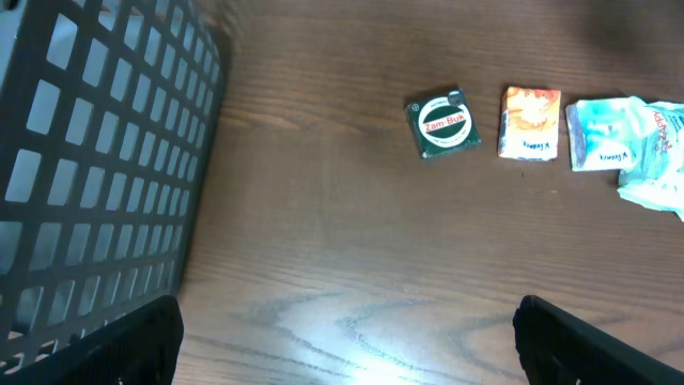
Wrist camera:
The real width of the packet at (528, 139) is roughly 5.6 cm.
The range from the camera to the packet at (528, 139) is 36.2 cm.
